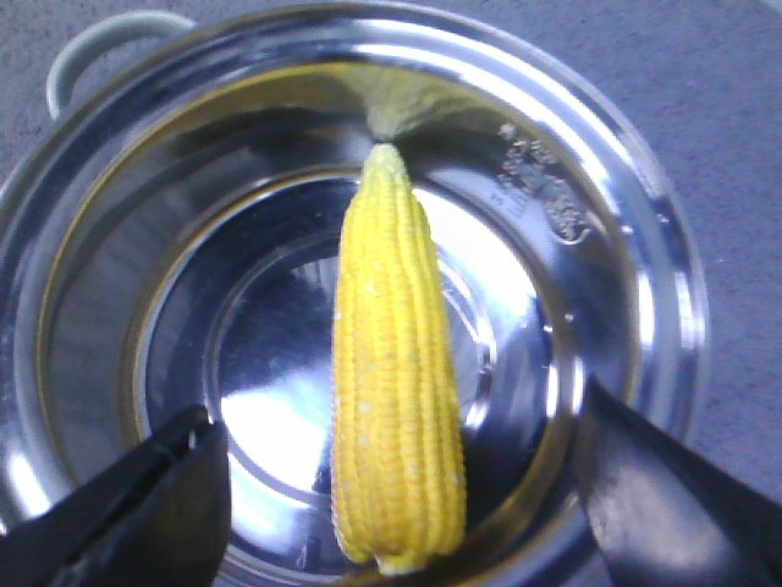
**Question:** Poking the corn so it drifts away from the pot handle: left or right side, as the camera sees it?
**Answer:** left

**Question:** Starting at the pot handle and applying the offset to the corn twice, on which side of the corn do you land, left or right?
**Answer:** right

